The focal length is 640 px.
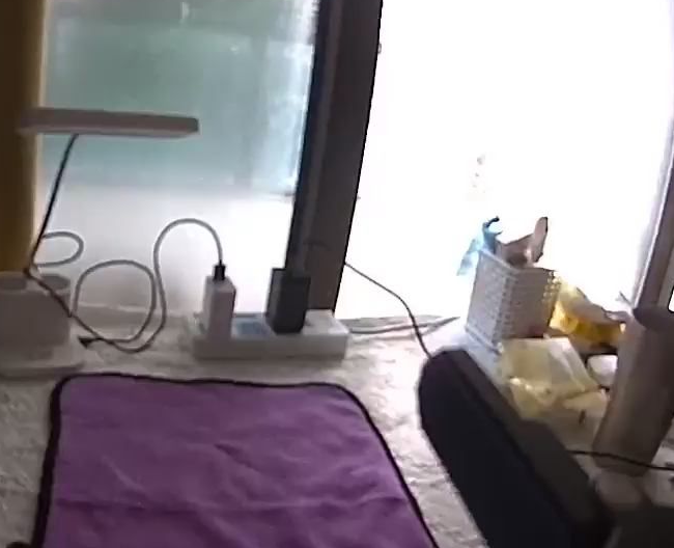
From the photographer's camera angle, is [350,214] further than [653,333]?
Yes

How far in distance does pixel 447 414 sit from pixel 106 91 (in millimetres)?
766

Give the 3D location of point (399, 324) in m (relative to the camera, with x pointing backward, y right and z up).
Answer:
(-0.865, 0.087, -0.069)

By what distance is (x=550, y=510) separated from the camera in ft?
0.270

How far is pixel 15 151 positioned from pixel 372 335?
490 mm

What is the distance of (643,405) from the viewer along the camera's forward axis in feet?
1.808

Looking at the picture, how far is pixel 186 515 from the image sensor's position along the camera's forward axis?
43.9cm

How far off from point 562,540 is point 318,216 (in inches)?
32.23

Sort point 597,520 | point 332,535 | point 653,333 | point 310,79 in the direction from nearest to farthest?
point 597,520, point 332,535, point 653,333, point 310,79

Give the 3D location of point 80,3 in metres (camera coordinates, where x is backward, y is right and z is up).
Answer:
(-0.699, -0.313, 0.341)

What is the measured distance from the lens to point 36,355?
0.579 m

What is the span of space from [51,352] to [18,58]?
0.997 feet

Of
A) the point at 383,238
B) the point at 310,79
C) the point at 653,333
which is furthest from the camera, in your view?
the point at 383,238

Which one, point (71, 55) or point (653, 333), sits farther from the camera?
point (71, 55)

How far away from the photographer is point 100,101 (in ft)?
2.489

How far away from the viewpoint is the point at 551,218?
1.120 m

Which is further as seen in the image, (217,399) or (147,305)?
(147,305)

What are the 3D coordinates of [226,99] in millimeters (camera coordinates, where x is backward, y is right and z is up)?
(-827, -146, 236)

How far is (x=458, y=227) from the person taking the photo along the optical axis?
103.3 cm

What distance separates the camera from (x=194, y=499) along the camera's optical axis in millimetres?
456

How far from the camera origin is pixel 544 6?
0.952 metres

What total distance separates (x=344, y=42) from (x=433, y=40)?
159mm

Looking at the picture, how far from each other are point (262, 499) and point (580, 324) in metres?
0.529
